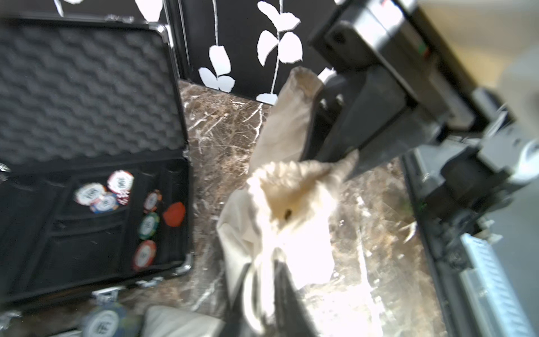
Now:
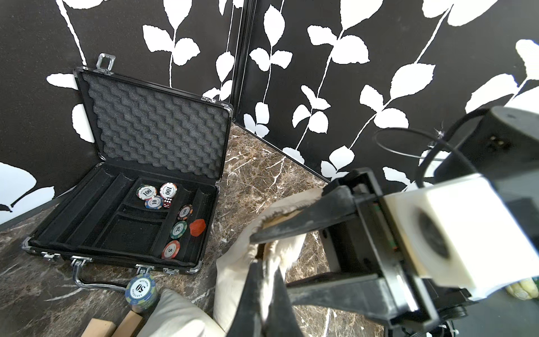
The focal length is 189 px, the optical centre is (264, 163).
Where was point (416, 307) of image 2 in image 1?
moved
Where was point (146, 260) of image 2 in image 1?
[110, 281]
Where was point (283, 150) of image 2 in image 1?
[257, 98]
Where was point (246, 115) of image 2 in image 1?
[202, 70]
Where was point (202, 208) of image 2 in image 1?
[175, 189]
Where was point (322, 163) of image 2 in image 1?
hidden
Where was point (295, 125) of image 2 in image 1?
[263, 62]
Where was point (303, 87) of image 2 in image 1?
[260, 4]
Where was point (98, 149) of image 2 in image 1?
out of view
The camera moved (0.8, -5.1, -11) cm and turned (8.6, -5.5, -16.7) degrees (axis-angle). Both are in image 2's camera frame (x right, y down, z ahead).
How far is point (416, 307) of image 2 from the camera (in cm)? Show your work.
In image 1: it moved, so can't triangulate
Estimated depth ≈ 11.8 cm
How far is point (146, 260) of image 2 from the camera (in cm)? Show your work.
In image 1: (110, 281)
Lens distortion: small, but non-square pixels can throw off triangulation
Estimated depth ≈ 34.7 cm
